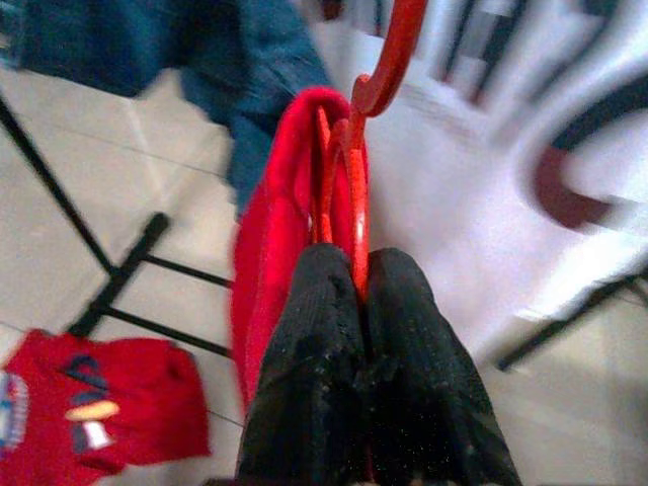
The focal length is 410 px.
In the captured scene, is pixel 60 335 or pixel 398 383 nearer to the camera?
pixel 398 383

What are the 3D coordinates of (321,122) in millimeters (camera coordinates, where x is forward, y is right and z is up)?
(142, -1, 39)

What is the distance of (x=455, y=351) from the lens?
6.4cm

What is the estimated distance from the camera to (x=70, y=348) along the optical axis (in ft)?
2.543

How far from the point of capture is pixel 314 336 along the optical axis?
61 millimetres

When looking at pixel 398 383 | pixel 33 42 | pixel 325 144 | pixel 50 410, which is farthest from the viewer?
pixel 50 410

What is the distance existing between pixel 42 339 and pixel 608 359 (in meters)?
1.155

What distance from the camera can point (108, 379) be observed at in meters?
0.747

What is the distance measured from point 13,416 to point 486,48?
89.4cm

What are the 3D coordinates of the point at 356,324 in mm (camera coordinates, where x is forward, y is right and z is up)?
(67, 6, -15)

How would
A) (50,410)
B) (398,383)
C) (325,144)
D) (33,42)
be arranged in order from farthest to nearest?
(50,410)
(33,42)
(325,144)
(398,383)

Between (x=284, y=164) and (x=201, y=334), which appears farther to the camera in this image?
(x=201, y=334)

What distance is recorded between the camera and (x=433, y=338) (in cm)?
6.4

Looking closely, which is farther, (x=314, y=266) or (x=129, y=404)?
(x=129, y=404)

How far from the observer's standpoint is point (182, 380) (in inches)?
29.77

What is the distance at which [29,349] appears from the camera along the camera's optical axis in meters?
0.773

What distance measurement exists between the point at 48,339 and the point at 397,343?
3.044 ft

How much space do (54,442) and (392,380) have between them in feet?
2.743

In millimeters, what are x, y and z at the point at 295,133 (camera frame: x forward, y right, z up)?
(146, -10, 36)

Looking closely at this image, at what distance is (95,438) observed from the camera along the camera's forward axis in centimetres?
68.6

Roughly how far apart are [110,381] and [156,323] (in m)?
0.133

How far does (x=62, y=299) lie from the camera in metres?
0.855
